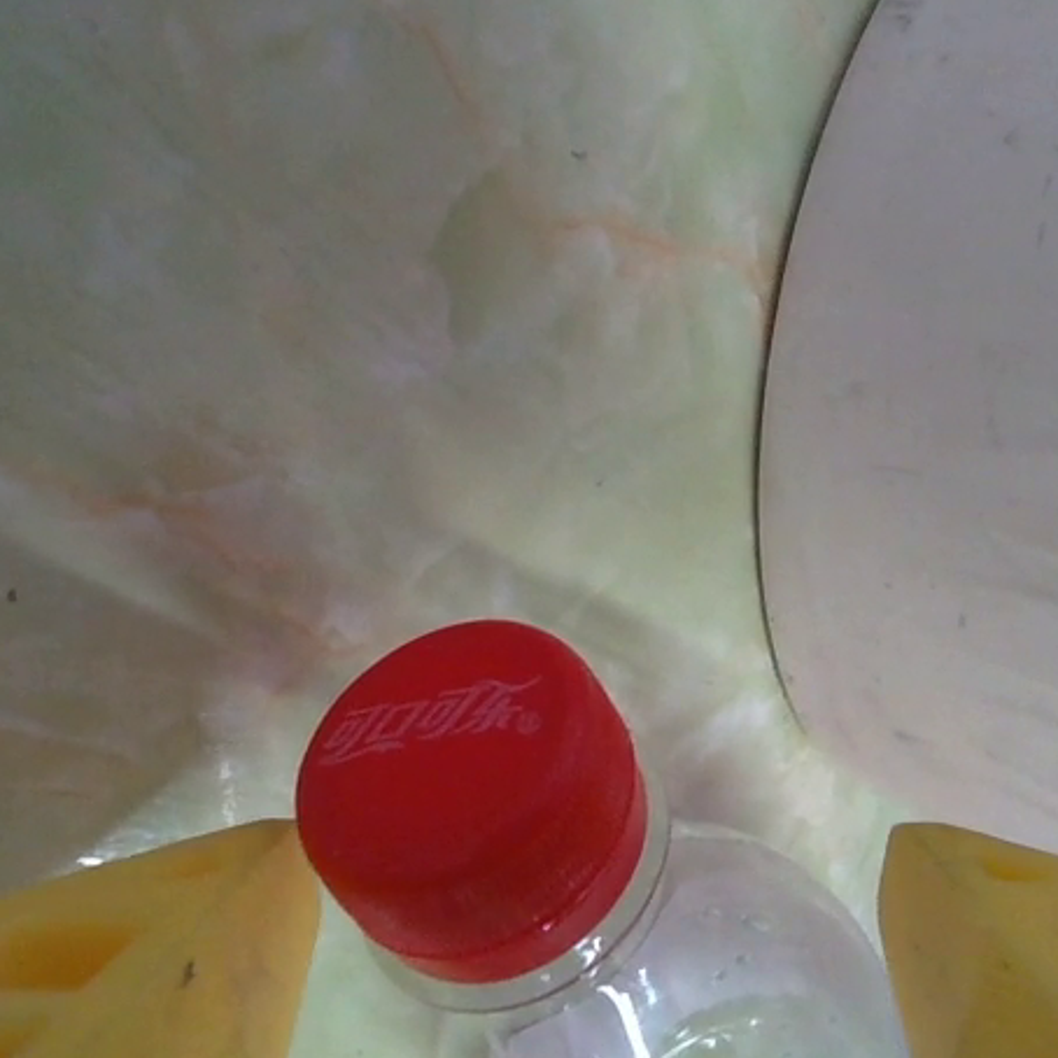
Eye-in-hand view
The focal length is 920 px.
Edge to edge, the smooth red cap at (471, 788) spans 2.8cm.
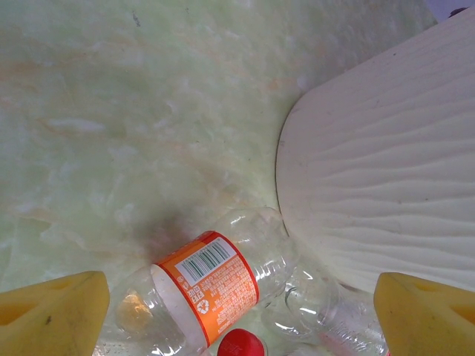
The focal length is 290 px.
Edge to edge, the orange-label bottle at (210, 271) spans 4.0cm.
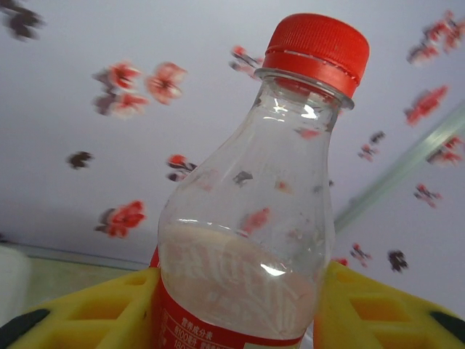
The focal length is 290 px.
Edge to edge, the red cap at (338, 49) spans 1.8cm.
